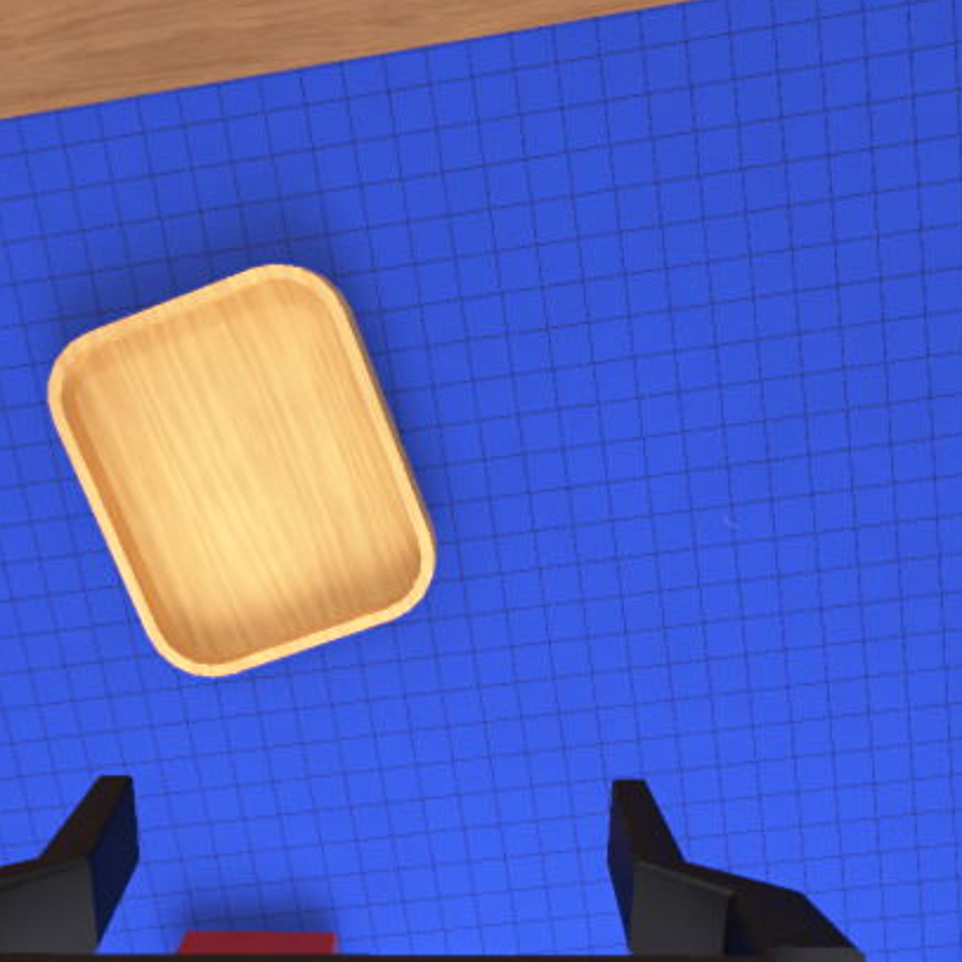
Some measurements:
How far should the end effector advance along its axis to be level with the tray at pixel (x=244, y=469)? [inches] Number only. 9.9
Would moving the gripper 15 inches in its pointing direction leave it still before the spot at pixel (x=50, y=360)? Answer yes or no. no
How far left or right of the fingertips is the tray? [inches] left: 2.6
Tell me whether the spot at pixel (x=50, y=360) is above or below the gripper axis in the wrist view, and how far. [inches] up: 1.5
